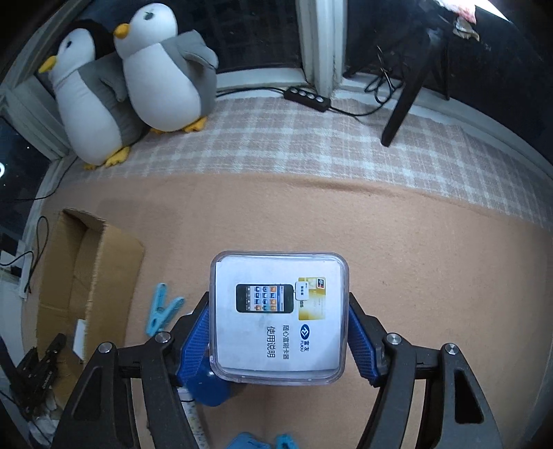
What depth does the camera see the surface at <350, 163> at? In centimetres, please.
Roughly 21 centimetres.

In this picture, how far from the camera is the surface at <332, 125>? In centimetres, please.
Roughly 23 centimetres.

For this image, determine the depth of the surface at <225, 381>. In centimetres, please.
Roughly 14 centimetres.

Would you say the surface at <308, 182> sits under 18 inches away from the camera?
Yes.

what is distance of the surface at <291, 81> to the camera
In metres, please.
Roughly 0.26 metres.

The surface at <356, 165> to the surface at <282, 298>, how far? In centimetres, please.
Roughly 18 centimetres.

